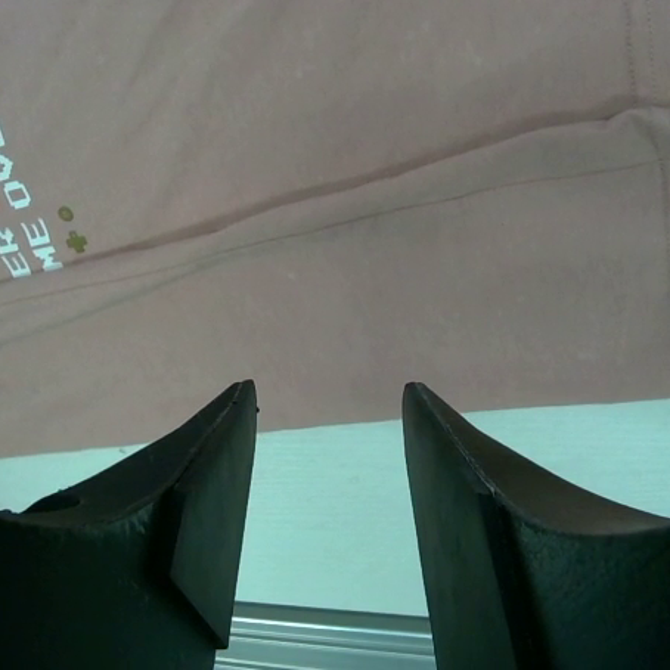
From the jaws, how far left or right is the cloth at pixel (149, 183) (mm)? Left by 79 millimetres
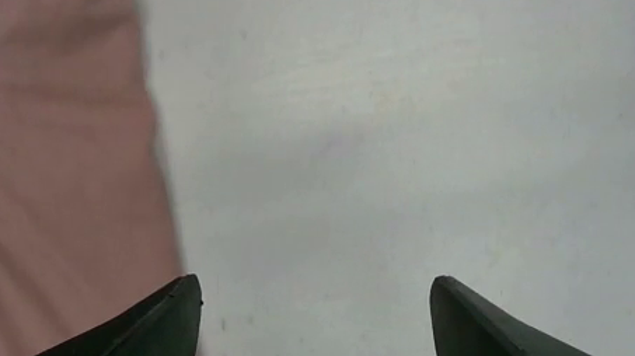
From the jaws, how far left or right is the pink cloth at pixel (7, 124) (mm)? Left by 160 millimetres
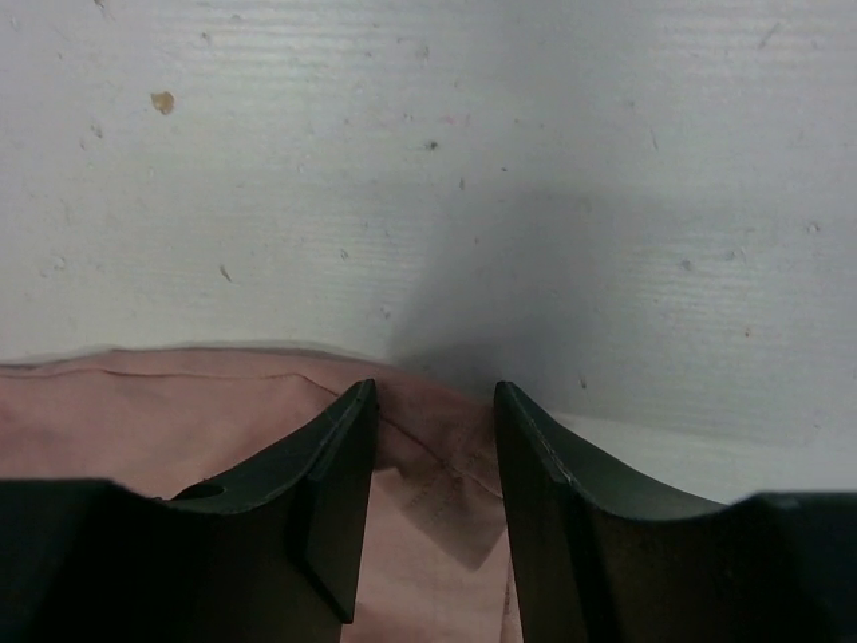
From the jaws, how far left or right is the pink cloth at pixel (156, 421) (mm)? Left by 100 millimetres
